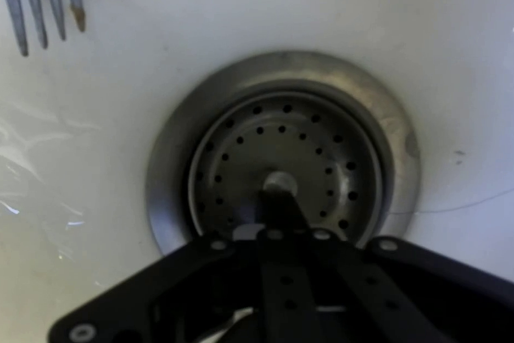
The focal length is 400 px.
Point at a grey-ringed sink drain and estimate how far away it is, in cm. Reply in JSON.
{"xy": [290, 121], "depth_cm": 15.9}
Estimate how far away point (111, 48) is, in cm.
14.5
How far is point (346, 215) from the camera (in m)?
0.169
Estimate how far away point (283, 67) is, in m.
0.149
